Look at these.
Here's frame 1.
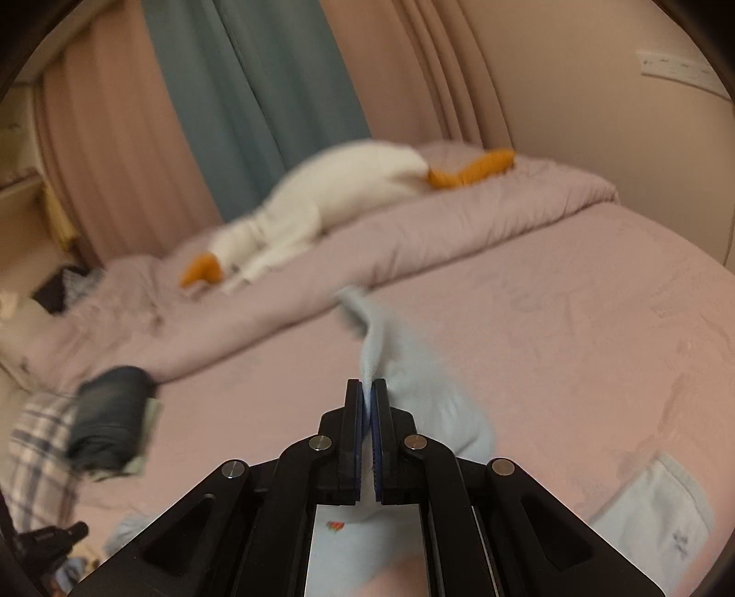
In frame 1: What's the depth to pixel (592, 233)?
It's roughly 16.2 inches from the lens.

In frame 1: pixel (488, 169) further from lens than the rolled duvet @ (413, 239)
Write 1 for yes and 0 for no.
1

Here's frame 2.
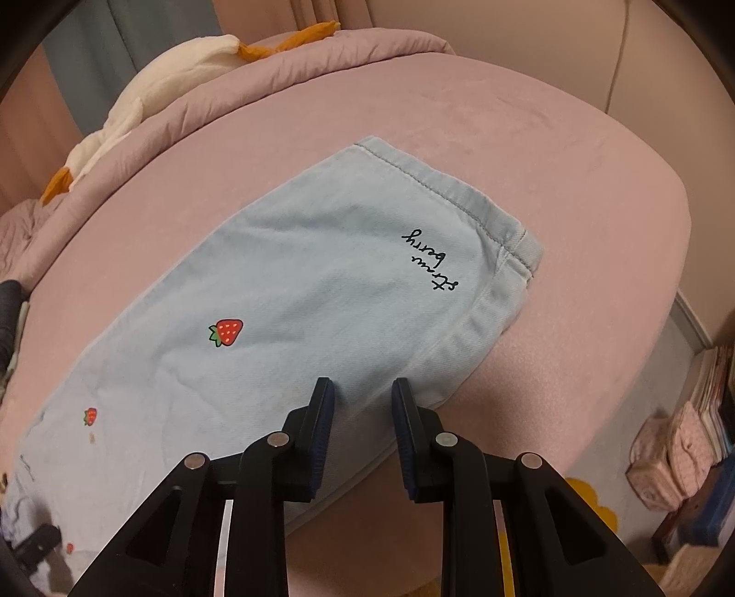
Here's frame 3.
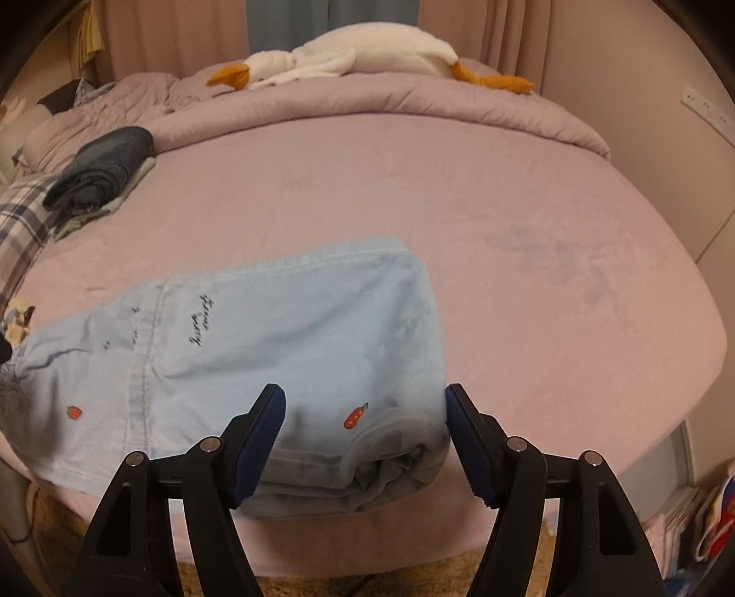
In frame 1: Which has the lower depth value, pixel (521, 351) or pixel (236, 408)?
The nearer one is pixel (521, 351).

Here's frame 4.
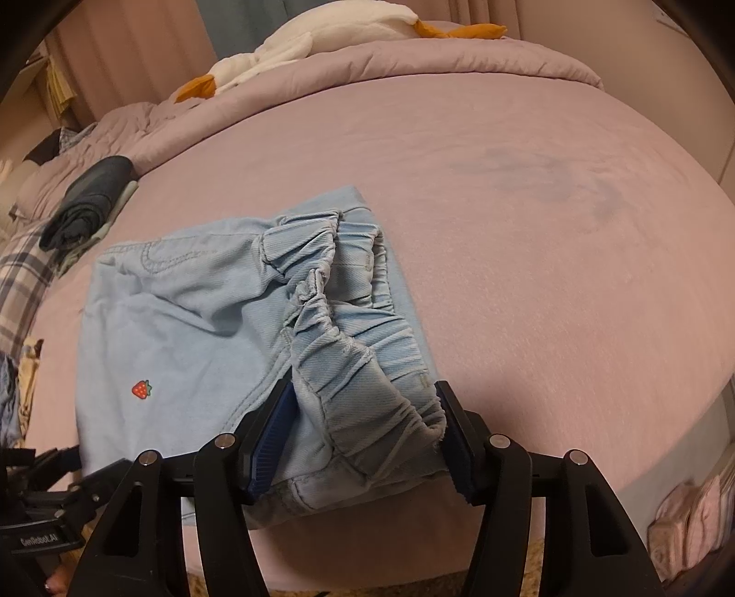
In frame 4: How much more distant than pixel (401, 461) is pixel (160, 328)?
That's about 1.9 inches.

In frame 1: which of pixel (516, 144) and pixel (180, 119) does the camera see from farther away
Pixel (516, 144) is farther.

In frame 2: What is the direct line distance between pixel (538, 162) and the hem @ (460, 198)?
Estimated: 5.2 inches.

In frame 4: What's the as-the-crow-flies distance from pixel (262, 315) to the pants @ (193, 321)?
That's roughly 1.9 inches.

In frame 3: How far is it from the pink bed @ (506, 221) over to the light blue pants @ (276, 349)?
approx 10.9 inches

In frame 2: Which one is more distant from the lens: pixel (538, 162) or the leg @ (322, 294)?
That's pixel (538, 162).

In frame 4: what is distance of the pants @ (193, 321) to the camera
Roughly 5.1 inches.

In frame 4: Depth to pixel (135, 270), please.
Around 5.1 inches.

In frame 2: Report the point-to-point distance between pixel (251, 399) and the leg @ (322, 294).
2.4 inches or so.

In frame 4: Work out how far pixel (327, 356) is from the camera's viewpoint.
Around 3.7 inches.

